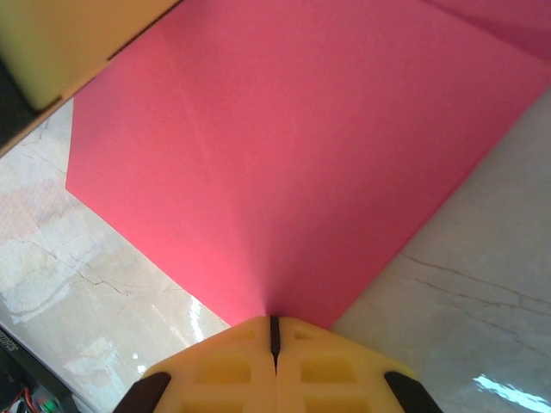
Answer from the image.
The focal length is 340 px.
Camera-to-spot at <489, 306> range? No need to be exact. Tell me briefly.
Answer:
Estimated at 59 mm.
What distance separates the spot at <147, 50> from the camera? No need to be exact. Tell me briefly.
Answer:
About 77 mm.
What's the spatial distance between the spot at <489, 306> and the spot at <147, 50>? No need to be exact. Tell me briefly.
Answer:
My estimate is 88 mm.
how far is the spot at <242, 164> from the spot at <455, 370> in real life
No need to be exact. Tell me briefly.
Answer:
About 62 mm apart.
Camera distance of the spot at <455, 370>? No need to be exact. Tell me briefly.
Answer:
Depth: 68 mm.
Straight-line distance, the spot at <119, 305> to the spot at <58, 363>? No need to be exact. Tell me briefly.
Answer:
Estimated: 176 mm.
